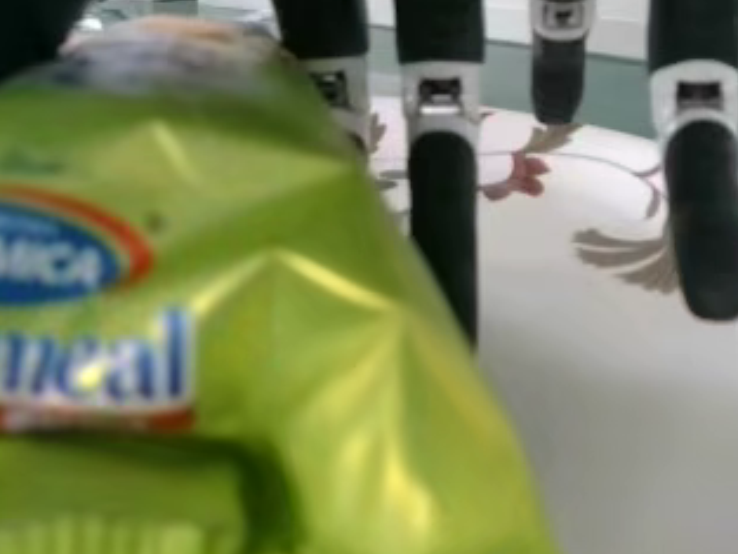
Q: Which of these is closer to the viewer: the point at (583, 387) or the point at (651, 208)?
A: point at (583, 387)
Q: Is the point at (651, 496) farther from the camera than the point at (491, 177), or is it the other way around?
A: point at (491, 177)
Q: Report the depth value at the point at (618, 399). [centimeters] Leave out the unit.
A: 14.1
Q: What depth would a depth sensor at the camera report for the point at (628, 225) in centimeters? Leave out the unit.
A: 20.5
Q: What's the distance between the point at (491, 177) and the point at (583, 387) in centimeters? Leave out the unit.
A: 11.1
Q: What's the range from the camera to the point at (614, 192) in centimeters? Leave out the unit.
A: 22.1
